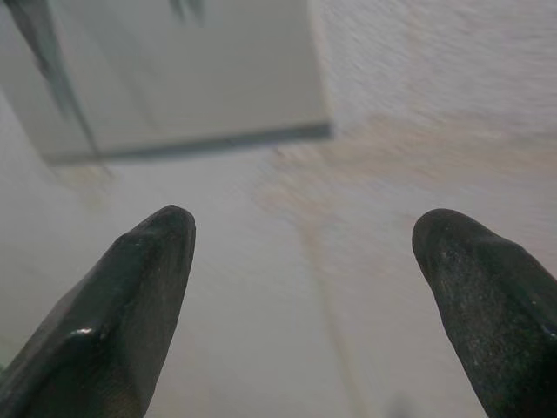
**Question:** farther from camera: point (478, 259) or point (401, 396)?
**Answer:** Point (401, 396) is the more distant one.

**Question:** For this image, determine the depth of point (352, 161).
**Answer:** Depth: 183 millimetres.

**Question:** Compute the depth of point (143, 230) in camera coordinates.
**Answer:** Its depth is about 79 millimetres.

